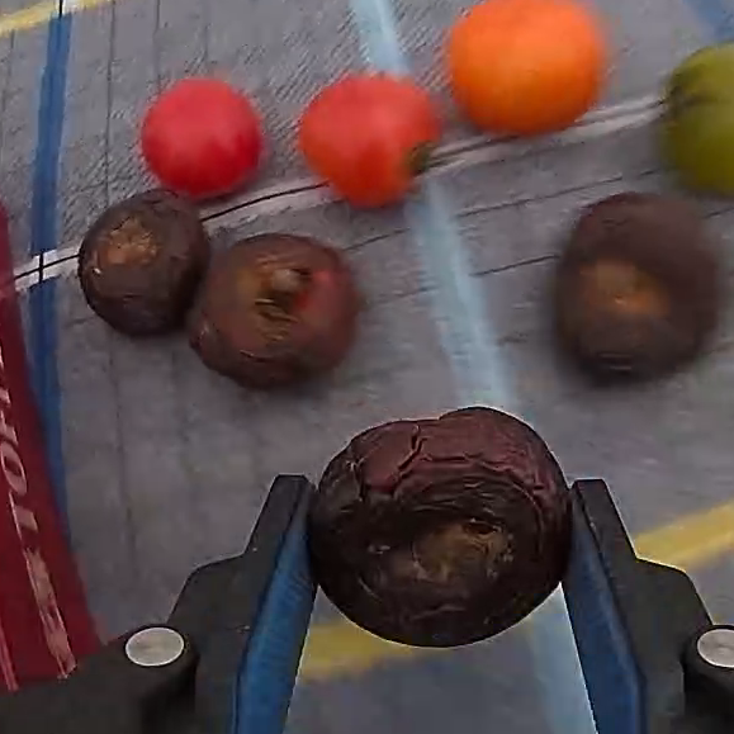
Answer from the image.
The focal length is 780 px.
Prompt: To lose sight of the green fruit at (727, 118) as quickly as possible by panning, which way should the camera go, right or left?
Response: Left.

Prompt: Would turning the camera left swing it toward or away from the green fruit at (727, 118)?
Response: Away from.

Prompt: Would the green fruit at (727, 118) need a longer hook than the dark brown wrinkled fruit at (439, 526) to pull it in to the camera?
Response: Yes.

